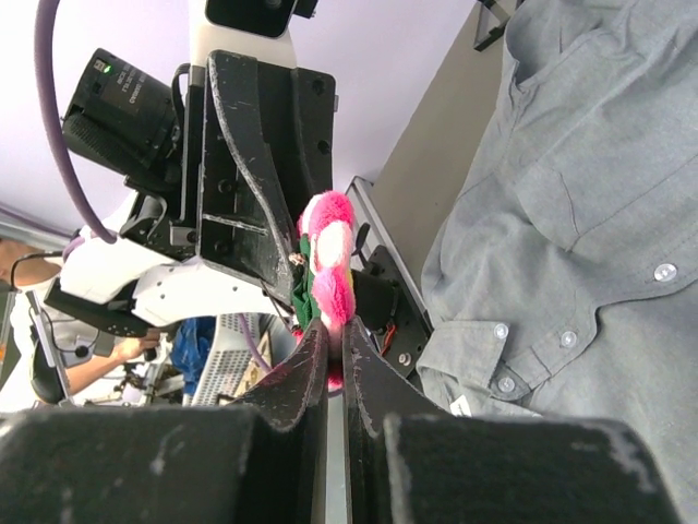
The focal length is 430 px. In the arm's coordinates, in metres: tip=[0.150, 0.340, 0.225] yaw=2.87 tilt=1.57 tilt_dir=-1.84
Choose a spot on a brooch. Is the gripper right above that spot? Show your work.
Brooch: at (331, 262)
Spot straight below the gripper: (660, 425)
Error right in the image ≈ 0.021 m (measured parallel to the ground, though from here the point appears left of the landing spot)
Error up in the image ≈ 0.005 m
Image right, in the arm's axes = (cos(yaw), sin(yaw)) = (cos(2.87), sin(2.87)) = (-0.963, 0.268)
Image up, in the arm's axes = (-sin(yaw), cos(yaw)) = (-0.268, -0.963)
Move = error right × image right + error up × image up = 0.021 × (-0.963, 0.268) + 0.005 × (-0.268, -0.963) = (-0.022, 0.001) m
Goal = tip + move = (0.150, 0.340) + (-0.022, 0.001) = (0.128, 0.341) m
Distance to move = √((-0.022)² + 0.001²) = 0.022 m
Lined up (within 0.02 m)? 0.022 ≥ 0.02, so no
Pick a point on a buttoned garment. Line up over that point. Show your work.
Buttoned garment: at (588, 218)
Spot straight below the gripper: (660, 425)
Error right in the image ≈ 0.020 m (measured parallel to the ground, though from here the point appears left of the landing spot)
Error up in the image ≈ 0.135 m
Image right, in the arm's axes = (cos(yaw), sin(yaw)) = (cos(2.87), sin(2.87)) = (-0.963, 0.268)
Image up, in the arm's axes = (-sin(yaw), cos(yaw)) = (-0.268, -0.963)
Move = error right × image right + error up × image up = 0.020 × (-0.963, 0.268) + 0.135 × (-0.268, -0.963) = (-0.055, -0.125) m
Goal = tip + move = (0.150, 0.340) + (-0.055, -0.125) = (0.095, 0.215) m
Distance to move = √((-0.055)² + (-0.125)²) = 0.137 m
Lined up before moving (within 0.02 m)? 0.137 ≥ 0.02, so no
